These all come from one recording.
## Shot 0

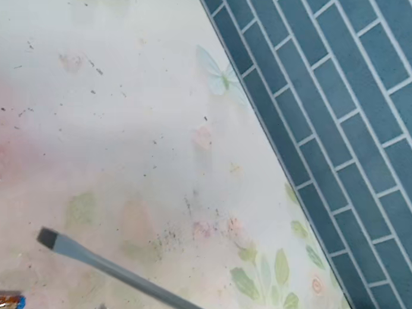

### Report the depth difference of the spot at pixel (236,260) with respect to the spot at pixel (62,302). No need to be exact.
roughly 0.17 m

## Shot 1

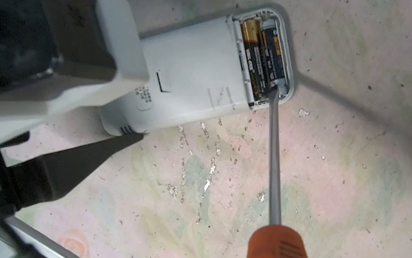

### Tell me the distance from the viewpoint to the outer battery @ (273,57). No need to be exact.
roughly 0.19 m

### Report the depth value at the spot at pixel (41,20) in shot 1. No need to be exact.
roughly 0.09 m

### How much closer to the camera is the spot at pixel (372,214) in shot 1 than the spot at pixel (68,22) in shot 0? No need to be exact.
0.29 m

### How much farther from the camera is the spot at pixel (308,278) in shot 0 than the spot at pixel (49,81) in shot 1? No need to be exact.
0.50 m

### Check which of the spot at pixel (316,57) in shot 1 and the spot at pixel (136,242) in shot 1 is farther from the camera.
the spot at pixel (136,242) in shot 1

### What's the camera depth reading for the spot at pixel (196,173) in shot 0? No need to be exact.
roughly 0.52 m

